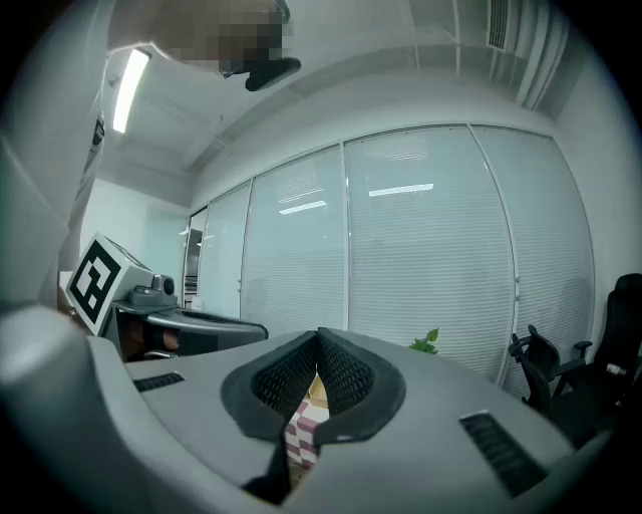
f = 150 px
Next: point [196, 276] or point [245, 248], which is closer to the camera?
point [245, 248]
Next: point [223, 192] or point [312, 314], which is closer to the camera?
point [312, 314]
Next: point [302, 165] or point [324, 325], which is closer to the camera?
point [324, 325]
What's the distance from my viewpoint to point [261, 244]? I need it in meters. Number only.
1.37
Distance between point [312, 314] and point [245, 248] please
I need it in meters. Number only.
0.96
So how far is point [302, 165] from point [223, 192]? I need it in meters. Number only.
1.31
